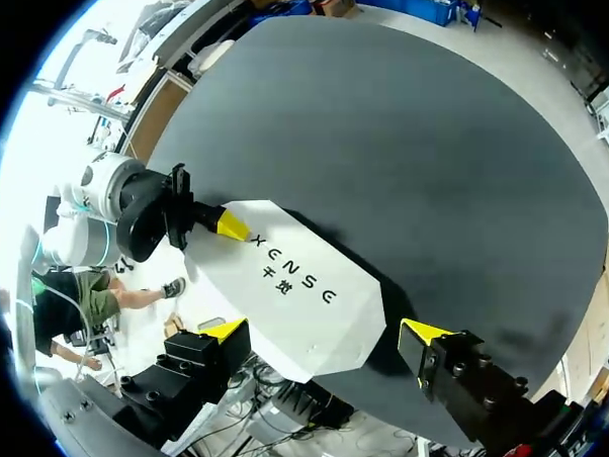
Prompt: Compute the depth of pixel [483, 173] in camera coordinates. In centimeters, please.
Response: I'd estimate 23.7 centimeters.

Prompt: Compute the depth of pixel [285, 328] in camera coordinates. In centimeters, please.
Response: I'd estimate 19.8 centimeters.

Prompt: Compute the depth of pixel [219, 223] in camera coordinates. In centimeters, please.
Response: I'd estimate 24.5 centimeters.

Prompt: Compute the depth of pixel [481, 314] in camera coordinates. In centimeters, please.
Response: I'd estimate 21.9 centimeters.

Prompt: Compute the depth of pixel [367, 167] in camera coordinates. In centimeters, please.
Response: I'd estimate 30.1 centimeters.

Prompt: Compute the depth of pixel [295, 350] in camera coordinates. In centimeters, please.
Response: I'd estimate 18.4 centimeters.

